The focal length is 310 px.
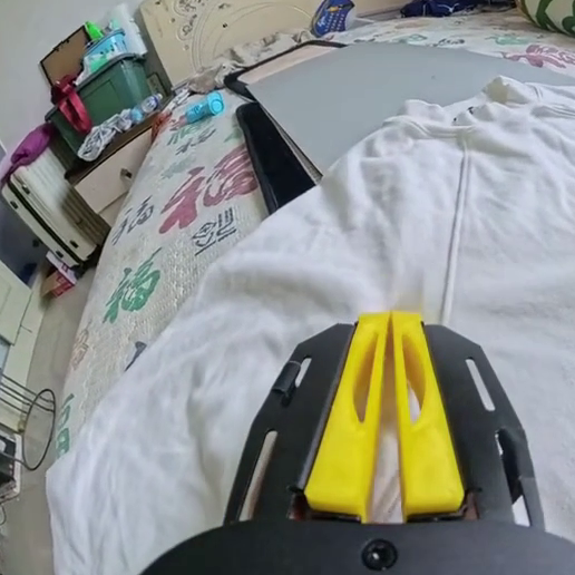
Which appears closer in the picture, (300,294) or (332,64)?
(300,294)

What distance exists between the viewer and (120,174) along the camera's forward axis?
162.0cm

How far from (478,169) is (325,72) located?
772 mm

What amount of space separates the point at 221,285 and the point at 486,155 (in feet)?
1.065

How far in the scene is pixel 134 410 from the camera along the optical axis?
311 mm

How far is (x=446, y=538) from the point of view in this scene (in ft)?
0.129

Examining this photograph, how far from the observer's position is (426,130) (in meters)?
0.333

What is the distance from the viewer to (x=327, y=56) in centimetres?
106.0

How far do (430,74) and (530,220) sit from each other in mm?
537

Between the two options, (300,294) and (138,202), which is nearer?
(300,294)

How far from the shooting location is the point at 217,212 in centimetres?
48.1

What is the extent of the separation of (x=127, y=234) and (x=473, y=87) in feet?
2.385

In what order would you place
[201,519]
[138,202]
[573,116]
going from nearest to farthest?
1. [201,519]
2. [573,116]
3. [138,202]

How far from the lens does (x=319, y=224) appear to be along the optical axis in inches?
12.59

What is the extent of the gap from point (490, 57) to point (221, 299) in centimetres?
80.7

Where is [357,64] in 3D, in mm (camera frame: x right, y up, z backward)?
(158, 668, -789)

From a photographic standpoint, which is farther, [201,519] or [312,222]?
[312,222]

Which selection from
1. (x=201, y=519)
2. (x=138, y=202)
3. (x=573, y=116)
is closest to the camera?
(x=201, y=519)

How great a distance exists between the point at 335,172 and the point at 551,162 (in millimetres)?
248

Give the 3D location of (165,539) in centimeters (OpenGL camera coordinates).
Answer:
(-11.8, -19.8, -20.5)

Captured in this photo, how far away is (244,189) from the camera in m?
0.488

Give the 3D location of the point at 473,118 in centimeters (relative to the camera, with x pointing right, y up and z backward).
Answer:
(22.1, 22.6, -32.1)

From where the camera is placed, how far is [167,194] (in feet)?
2.196
